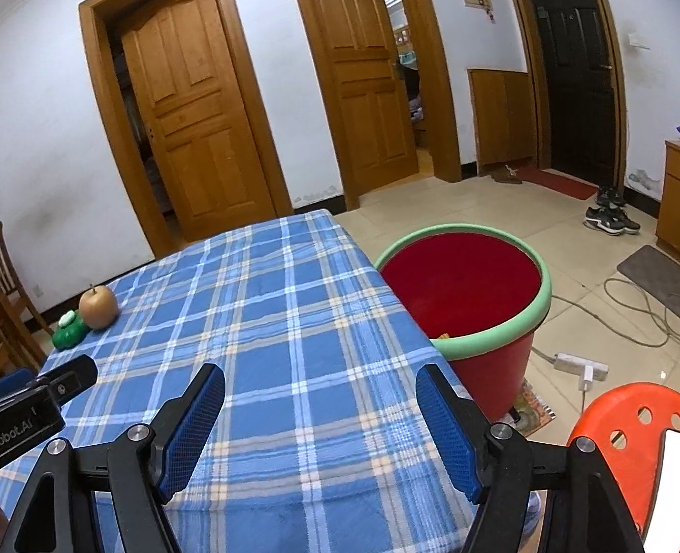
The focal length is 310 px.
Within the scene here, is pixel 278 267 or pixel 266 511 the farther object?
pixel 278 267

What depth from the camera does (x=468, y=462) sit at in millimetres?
66

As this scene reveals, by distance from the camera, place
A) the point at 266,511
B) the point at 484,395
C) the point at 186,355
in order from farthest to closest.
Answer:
the point at 484,395, the point at 186,355, the point at 266,511

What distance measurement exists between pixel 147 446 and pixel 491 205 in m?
2.08

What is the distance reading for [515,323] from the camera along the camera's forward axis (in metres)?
0.26

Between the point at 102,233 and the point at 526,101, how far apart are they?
3.41m

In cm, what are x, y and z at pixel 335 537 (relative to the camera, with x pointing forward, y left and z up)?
(13.7, 0.0, -15.2)

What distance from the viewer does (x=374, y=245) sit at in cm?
163.8

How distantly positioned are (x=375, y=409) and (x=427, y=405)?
123 millimetres

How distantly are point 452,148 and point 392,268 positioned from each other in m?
2.12

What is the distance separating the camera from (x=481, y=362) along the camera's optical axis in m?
0.29

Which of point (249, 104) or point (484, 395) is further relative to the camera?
point (249, 104)

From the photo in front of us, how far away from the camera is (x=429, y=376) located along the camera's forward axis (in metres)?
0.10

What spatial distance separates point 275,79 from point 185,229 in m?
1.32

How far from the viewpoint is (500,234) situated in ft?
1.33

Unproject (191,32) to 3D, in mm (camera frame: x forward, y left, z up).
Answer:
(1443, 957, 1647)

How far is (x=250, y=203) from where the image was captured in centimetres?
211.9

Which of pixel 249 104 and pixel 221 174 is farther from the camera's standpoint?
pixel 221 174

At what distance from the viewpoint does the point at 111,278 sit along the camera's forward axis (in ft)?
5.80

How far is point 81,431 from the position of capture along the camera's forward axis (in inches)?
8.53

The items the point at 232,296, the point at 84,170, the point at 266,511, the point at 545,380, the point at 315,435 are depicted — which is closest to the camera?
the point at 266,511

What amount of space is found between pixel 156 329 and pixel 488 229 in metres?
0.48

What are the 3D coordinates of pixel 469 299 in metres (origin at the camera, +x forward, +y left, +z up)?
(0.494, -0.217, -0.037)
